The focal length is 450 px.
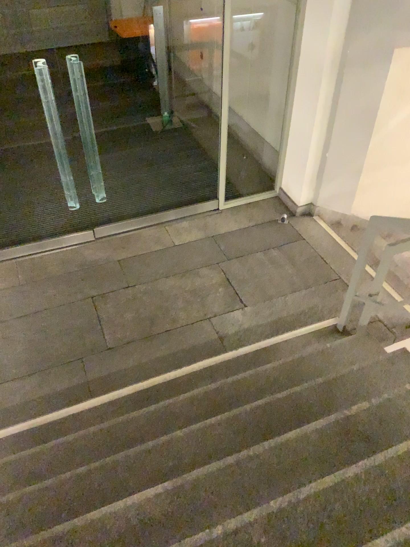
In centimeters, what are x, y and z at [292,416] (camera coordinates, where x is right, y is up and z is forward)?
(44, -75, 227)

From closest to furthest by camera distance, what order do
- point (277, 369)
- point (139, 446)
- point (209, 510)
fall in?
point (209, 510) → point (139, 446) → point (277, 369)

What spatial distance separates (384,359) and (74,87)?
9.22ft

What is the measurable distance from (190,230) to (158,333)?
1249 mm

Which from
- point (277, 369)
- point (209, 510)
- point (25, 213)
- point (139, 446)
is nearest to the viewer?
point (209, 510)

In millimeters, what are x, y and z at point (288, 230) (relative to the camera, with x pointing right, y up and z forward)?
(792, 347, 4258)

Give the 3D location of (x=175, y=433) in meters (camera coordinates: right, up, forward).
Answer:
(-0.15, -0.85, 2.31)

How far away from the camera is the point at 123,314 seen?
3.48m

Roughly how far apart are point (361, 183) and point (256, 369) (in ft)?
8.79

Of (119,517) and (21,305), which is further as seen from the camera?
(21,305)

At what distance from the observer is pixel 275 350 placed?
3.02 meters

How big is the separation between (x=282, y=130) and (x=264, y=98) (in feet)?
1.90

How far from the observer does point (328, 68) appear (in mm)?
3508

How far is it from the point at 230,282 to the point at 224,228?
2.41ft

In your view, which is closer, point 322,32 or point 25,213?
point 322,32

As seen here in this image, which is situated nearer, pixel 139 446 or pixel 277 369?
pixel 139 446

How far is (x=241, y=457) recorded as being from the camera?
2014 millimetres

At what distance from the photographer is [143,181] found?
4.92m

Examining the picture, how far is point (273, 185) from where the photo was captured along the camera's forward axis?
4797 mm

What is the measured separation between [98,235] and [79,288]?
674 millimetres

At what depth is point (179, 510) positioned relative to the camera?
1.81 meters

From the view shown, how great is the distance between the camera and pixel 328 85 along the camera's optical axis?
11.8 feet

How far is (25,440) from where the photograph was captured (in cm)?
248
